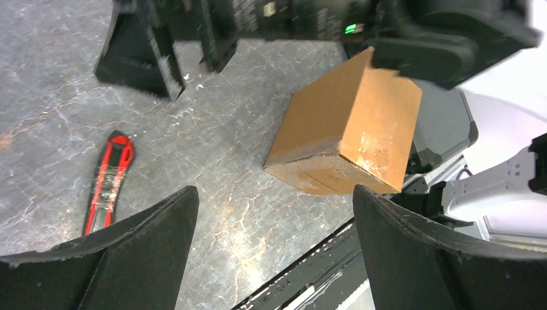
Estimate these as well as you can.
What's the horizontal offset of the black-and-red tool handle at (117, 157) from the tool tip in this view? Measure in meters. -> 0.205 left
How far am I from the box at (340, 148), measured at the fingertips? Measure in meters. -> 0.181
